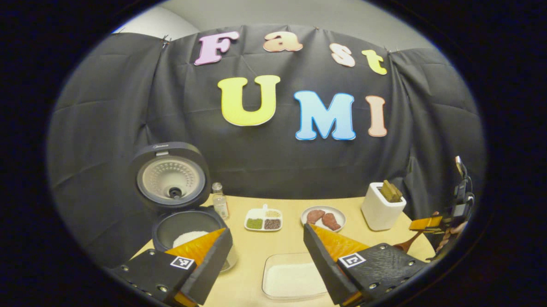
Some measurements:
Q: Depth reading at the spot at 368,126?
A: 81.5 centimetres
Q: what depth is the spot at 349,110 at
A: 79.4 centimetres
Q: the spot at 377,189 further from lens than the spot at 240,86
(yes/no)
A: no
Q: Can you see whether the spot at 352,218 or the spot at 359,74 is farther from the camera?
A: the spot at 359,74
